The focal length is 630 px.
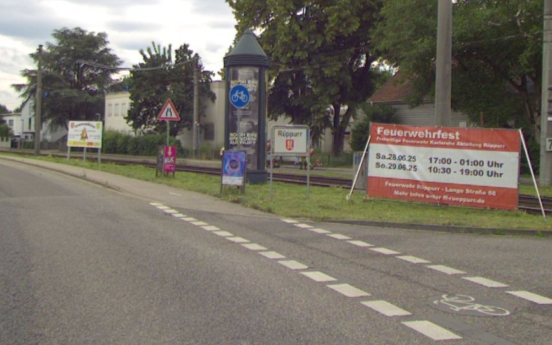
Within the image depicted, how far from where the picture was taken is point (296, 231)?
1058 centimetres

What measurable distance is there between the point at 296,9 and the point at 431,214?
146 ft

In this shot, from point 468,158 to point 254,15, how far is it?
39.0 m

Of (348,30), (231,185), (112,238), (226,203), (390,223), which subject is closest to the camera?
(112,238)

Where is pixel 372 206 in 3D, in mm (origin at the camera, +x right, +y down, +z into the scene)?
(2100, 703, 14189)

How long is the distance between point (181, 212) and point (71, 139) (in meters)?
26.9

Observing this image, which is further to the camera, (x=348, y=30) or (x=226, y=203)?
(x=348, y=30)

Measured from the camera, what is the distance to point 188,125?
215 feet

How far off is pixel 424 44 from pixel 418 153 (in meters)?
21.8

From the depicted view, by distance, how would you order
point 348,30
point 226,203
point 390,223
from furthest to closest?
1. point 348,30
2. point 226,203
3. point 390,223

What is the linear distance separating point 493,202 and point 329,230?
5738 mm

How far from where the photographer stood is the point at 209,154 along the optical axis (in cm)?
5787

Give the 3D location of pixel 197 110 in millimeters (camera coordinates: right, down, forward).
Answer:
(-7268, -5512, 58085)

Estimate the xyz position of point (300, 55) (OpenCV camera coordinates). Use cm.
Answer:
(185, -867, 4846)

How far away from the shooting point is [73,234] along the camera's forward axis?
964cm

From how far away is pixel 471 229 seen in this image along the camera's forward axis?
11.7 meters

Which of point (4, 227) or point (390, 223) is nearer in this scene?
point (4, 227)

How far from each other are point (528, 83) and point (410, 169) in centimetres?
2479

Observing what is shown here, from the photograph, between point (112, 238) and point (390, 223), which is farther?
point (390, 223)

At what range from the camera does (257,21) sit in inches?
2027

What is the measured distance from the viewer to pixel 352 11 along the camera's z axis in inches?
1935

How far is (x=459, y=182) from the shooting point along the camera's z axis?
15.1m

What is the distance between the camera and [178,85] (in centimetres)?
6392
